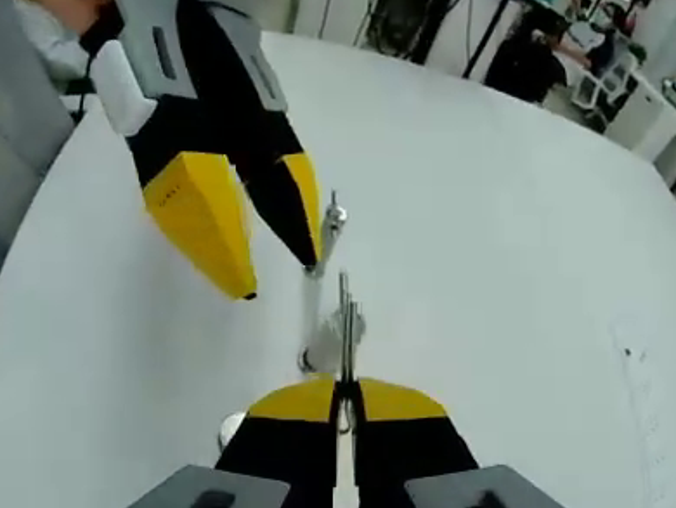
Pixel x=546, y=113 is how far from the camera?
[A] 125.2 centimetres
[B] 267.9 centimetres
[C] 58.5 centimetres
C
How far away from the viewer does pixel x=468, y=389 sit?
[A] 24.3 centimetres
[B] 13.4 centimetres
A
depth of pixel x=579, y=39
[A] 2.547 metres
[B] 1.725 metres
B
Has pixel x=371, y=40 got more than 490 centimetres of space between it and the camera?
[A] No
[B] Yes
A
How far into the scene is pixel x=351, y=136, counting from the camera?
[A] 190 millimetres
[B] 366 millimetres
B
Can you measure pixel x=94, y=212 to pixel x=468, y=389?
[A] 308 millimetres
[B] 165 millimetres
A
